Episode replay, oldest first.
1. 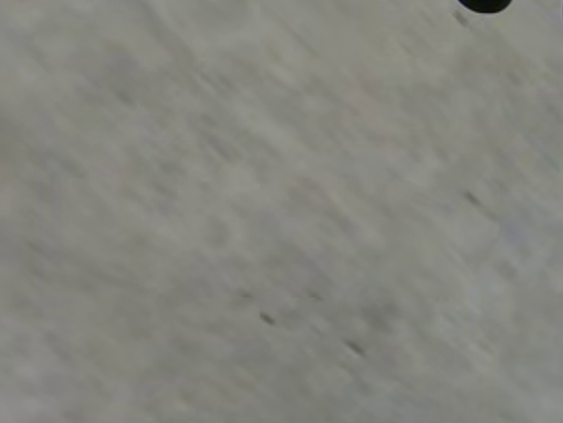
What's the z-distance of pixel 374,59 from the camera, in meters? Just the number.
0.548

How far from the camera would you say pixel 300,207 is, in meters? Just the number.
0.552

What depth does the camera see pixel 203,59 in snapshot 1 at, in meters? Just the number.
0.532

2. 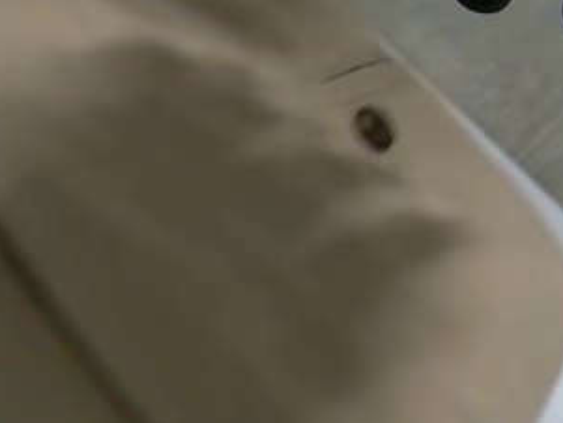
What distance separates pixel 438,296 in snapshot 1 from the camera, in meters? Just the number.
0.573

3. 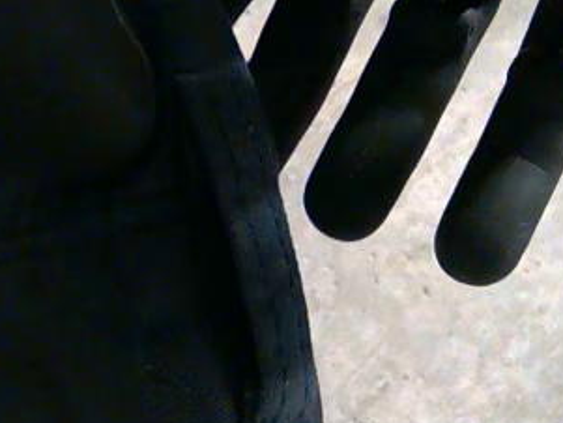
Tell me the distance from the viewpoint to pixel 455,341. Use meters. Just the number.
0.790

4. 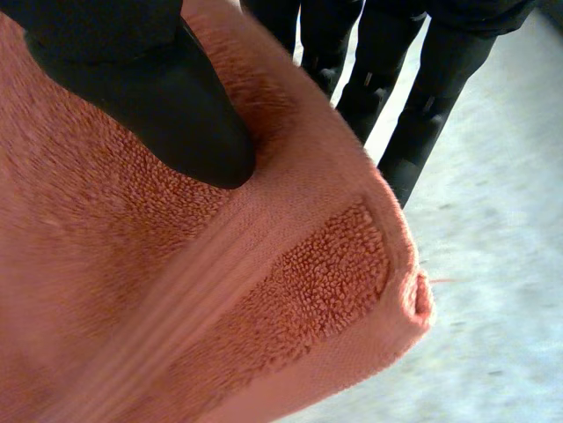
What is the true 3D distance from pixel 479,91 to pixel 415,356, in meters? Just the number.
0.685

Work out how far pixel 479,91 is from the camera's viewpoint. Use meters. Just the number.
0.878

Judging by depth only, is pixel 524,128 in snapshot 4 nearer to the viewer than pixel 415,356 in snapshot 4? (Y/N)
N.

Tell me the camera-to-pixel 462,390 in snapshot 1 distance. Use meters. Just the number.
0.584

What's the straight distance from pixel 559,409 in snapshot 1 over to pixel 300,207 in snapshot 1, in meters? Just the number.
0.272

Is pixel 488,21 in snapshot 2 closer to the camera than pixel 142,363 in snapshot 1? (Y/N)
N.

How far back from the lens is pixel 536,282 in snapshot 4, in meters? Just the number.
0.722

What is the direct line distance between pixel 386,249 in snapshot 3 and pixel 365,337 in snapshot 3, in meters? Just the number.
0.103

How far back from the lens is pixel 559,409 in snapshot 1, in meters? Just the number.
0.596

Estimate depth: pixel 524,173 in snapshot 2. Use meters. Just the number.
0.740

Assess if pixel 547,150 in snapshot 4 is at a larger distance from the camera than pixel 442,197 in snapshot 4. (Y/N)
Y.

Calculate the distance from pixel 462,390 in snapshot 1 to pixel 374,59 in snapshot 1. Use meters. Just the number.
0.266

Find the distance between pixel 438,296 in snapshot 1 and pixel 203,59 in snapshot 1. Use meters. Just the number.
0.252

